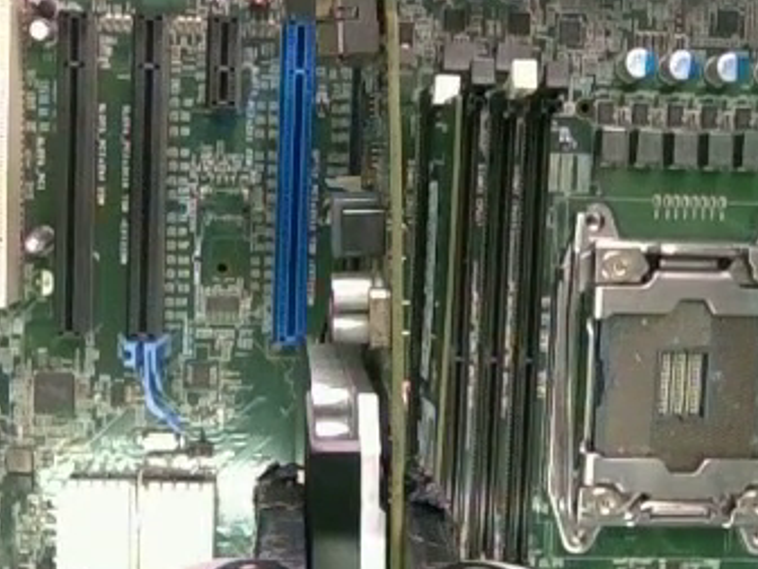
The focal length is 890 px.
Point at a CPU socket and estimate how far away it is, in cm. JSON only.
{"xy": [680, 346], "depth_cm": 25.8}
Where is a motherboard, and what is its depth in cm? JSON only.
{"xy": [675, 82], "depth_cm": 25.0}
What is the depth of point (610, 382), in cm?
25.8
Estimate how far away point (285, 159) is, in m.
0.25
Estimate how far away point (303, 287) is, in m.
0.25
